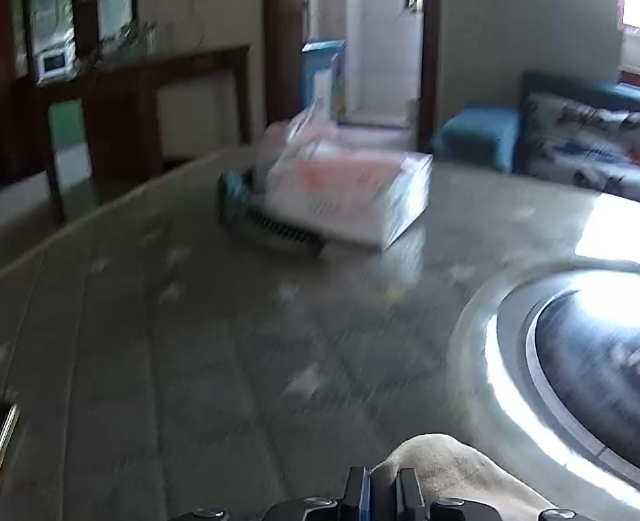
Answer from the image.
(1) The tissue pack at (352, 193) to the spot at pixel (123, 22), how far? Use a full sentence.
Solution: Between the tissue pack at (352, 193) and the spot at pixel (123, 22), the distance is 3029 mm.
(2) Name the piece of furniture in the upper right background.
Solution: A blue sofa
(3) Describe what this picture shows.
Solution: A gripper is over a grey table with a pink and white plastic-wrapped pack and a round turntable on it, with a blue sofa and a wooden side table in the room behind.
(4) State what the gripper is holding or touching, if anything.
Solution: Possibly a beige cloth
